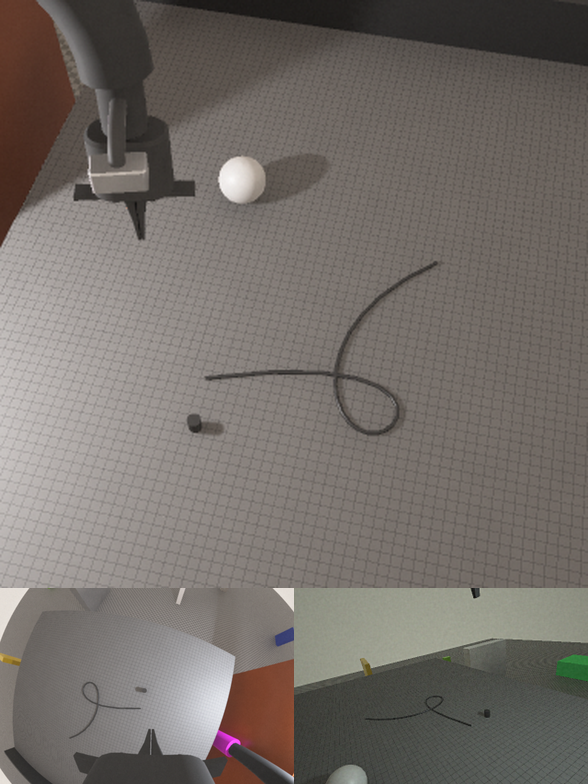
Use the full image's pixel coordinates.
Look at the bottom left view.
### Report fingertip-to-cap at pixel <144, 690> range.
0.297 m

